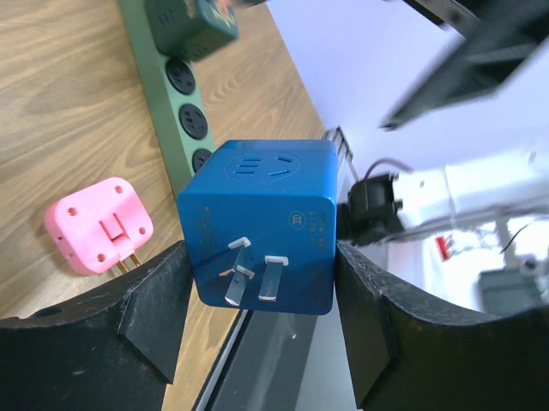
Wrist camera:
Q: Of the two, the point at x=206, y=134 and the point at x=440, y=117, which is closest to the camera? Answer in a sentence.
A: Checking the point at x=206, y=134 against the point at x=440, y=117, the one with less depth is the point at x=206, y=134.
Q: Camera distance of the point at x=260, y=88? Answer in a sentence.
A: Measured from the camera, the point at x=260, y=88 is 518 mm away.
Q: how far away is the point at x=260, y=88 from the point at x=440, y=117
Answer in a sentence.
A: Measured point to point, the point at x=440, y=117 and the point at x=260, y=88 are 406 mm apart.
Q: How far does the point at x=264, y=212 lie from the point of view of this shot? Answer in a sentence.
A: The depth of the point at x=264, y=212 is 122 mm.
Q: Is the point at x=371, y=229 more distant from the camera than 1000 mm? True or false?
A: false
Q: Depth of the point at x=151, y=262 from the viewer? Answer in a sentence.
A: The point at x=151, y=262 has a depth from the camera of 115 mm.
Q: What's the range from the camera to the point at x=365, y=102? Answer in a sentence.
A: Along the camera's viewing axis, the point at x=365, y=102 is 715 mm out.
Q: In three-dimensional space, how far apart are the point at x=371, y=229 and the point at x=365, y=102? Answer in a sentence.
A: The direct distance between the point at x=371, y=229 and the point at x=365, y=102 works out to 372 mm.
